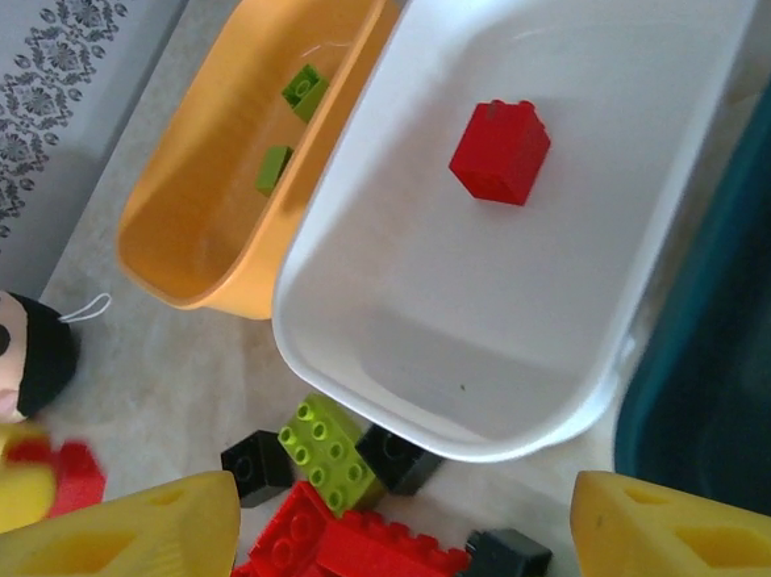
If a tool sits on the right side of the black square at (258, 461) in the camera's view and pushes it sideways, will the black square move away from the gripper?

yes

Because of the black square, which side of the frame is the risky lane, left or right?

left

